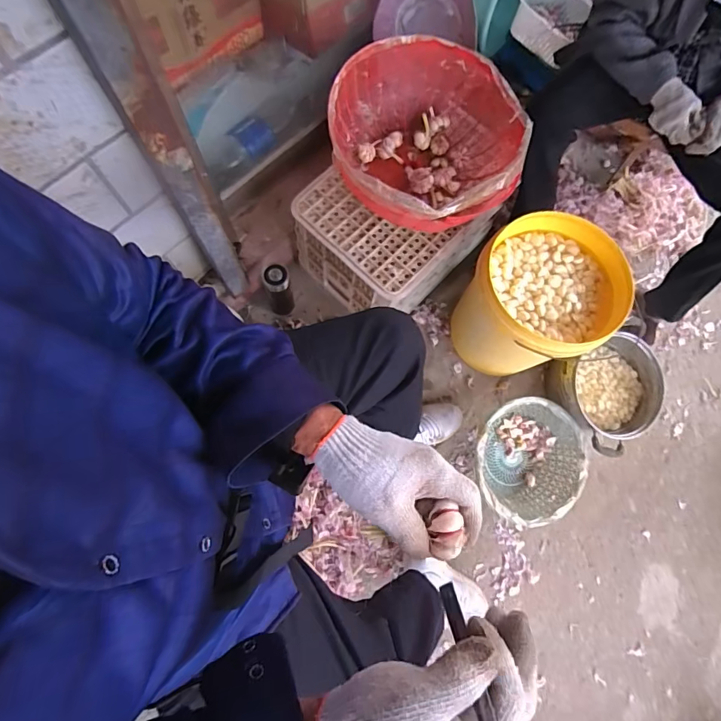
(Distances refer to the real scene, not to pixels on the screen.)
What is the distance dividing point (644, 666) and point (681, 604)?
0.248 m

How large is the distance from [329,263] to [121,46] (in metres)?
0.726

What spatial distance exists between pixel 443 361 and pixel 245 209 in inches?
30.90

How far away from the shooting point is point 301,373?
0.384 m

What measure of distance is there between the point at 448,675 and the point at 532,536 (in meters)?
1.226

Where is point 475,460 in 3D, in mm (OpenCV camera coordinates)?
(317, 274, 1177)

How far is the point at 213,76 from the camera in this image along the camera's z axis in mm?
1136

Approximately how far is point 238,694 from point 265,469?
169 mm

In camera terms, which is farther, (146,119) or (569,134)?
(569,134)

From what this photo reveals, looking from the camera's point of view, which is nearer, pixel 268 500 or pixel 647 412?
pixel 268 500

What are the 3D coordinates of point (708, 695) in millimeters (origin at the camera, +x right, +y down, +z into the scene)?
(1206, 1162, 1483)

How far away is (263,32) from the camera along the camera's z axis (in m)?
1.312

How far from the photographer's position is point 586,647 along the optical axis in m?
1.352

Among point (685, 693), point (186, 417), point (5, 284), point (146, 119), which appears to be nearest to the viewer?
point (5, 284)

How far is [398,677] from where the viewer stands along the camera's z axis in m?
0.284

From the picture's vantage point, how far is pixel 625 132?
1.674 m

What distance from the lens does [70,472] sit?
0.244 meters

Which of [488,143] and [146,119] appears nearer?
[146,119]

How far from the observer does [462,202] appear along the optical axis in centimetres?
90.7

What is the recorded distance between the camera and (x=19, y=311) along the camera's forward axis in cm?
23.3

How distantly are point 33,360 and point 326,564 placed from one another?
3.560 feet

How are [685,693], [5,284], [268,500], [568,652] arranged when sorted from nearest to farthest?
[5,284]
[268,500]
[568,652]
[685,693]

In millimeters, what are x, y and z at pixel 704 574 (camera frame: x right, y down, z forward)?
(1239, 769, 1539)
